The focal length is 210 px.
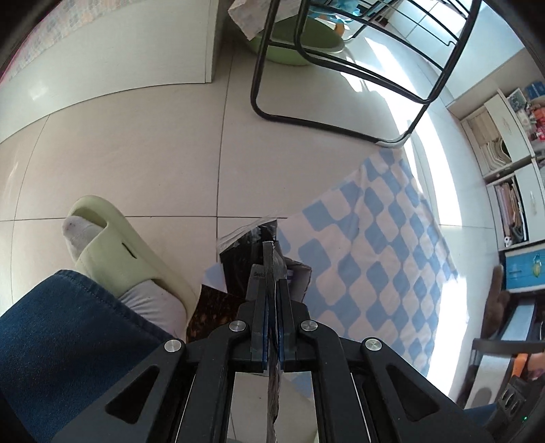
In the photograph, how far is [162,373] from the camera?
1.76 inches

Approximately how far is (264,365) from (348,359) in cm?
2.8

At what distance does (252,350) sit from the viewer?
6.3cm

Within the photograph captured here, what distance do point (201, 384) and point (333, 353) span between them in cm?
4.1

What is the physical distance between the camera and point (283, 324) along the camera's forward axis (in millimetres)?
76

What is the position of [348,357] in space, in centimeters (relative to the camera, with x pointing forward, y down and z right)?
(5.8, 4.4, 2.6)

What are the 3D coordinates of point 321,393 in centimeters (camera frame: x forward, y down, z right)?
(4.3, 4.5, 1.4)

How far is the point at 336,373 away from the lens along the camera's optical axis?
48 millimetres

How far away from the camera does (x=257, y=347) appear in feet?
0.210

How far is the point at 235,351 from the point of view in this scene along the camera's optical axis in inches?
2.47

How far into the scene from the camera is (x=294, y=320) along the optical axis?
0.262 feet

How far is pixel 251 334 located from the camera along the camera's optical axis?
70 mm

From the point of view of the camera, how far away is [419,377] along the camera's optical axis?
0.041 metres

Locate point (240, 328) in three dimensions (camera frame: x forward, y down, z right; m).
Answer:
(0.071, 0.037, -0.011)

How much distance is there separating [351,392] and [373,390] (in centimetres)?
1.1
